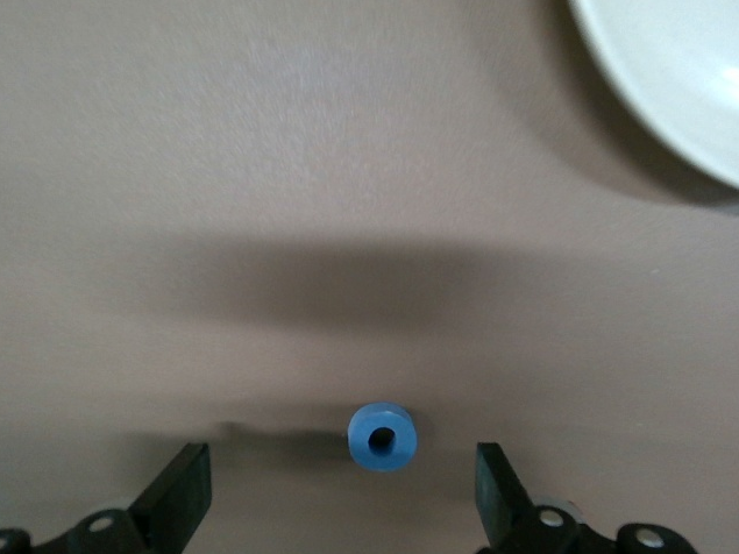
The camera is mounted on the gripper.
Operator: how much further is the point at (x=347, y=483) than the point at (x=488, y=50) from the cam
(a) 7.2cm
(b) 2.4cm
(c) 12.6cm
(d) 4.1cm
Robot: b
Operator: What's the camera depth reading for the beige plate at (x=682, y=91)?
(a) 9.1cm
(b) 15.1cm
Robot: b
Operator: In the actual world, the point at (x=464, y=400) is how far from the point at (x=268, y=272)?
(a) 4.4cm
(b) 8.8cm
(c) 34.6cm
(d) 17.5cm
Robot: b
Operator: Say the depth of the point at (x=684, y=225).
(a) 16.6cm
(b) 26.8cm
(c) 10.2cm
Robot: a
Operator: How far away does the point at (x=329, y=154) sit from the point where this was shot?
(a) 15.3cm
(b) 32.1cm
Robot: a
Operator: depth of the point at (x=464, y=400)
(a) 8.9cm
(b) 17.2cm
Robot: b
